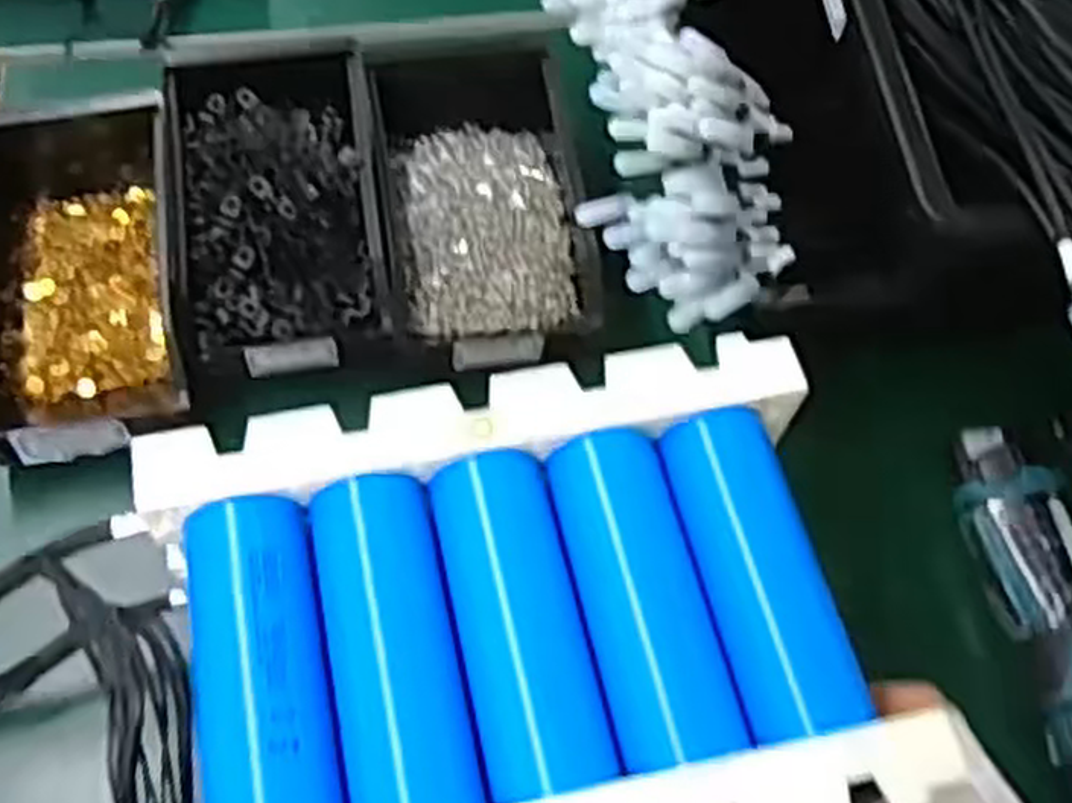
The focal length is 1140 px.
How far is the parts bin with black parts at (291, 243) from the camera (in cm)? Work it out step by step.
Opposite edges: (247, 57), (291, 374)
True size ~ 16.6 cm
Size in the image = sqrt((291 - 247)**2 + (374 - 57)**2) = 320 px
Depth = focal length * true size / size in the image = 1140 * 16.6 / 320 = 59.1 cm
